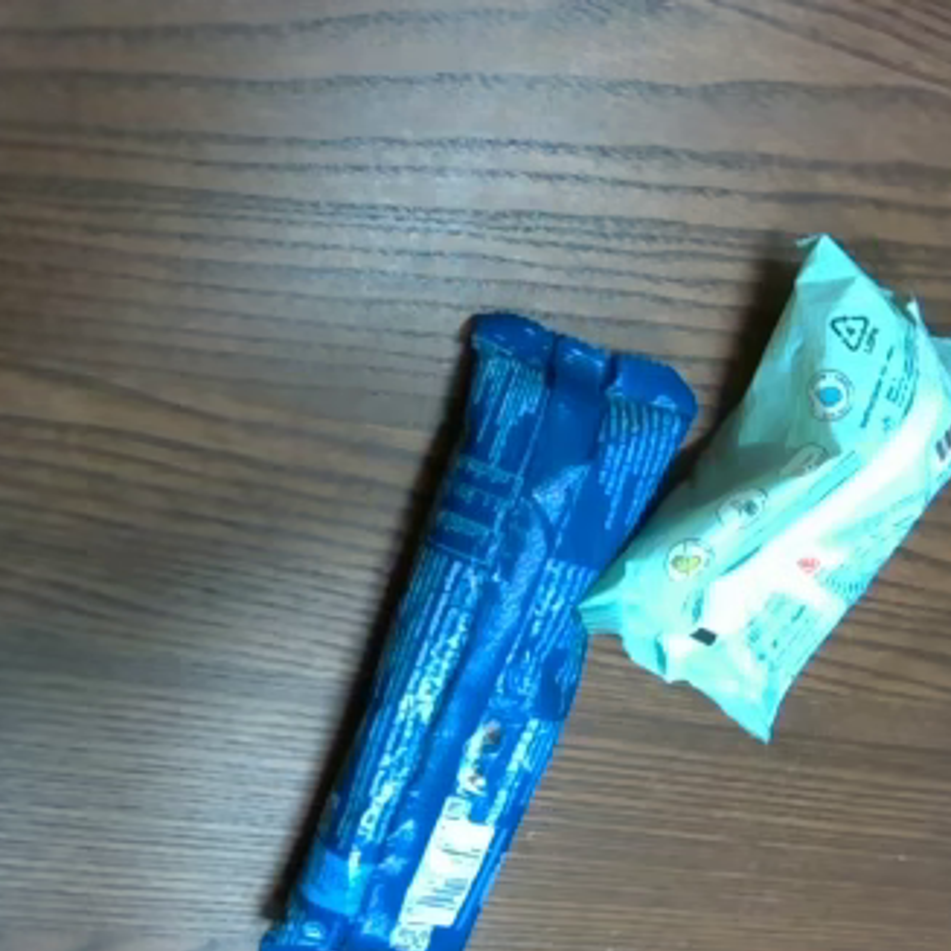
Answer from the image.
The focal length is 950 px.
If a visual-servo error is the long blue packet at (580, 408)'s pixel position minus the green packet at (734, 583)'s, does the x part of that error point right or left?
left
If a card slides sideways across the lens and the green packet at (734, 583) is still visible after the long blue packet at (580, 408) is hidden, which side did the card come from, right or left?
left
